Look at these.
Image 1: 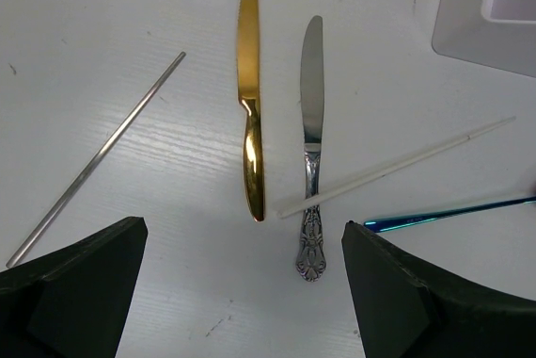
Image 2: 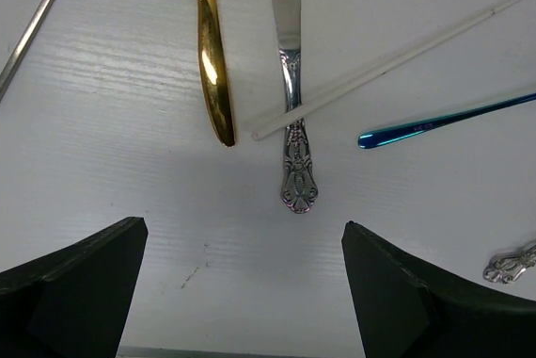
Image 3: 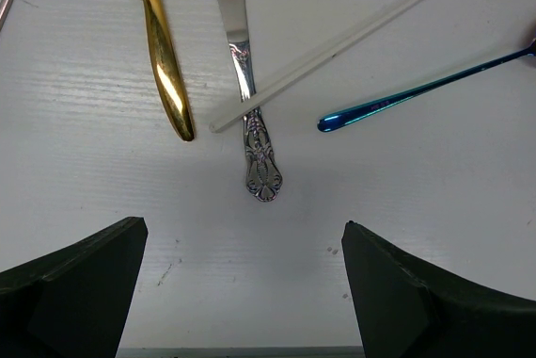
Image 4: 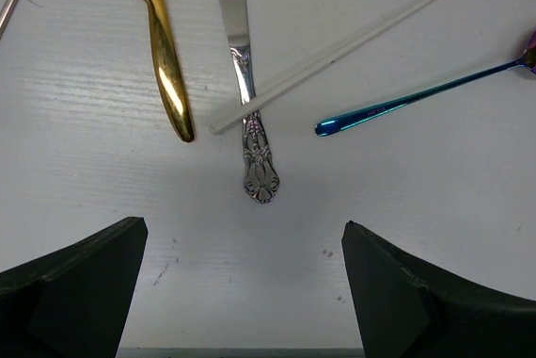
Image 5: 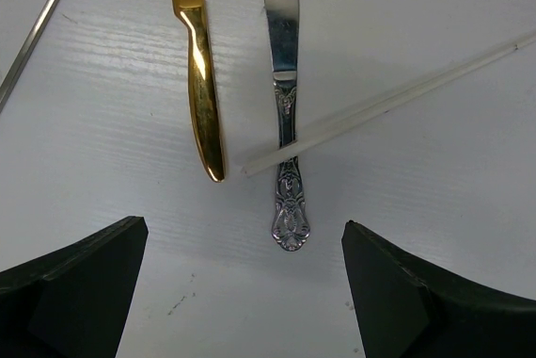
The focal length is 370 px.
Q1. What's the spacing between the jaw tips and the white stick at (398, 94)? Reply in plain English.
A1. It measures 14.7 centimeters.

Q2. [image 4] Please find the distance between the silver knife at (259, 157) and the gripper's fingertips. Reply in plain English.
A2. It measures 12.5 centimeters.

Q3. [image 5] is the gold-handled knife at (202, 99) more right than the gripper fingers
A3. No

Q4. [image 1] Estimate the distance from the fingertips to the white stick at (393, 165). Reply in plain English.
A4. roughly 22.0 centimeters

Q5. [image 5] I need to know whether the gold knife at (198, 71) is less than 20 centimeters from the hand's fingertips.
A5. Yes

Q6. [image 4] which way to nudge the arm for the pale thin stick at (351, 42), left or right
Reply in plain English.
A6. For the pale thin stick at (351, 42), it's right.

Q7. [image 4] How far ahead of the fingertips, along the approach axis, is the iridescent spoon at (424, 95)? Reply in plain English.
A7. About 14.6 centimeters along the axis.

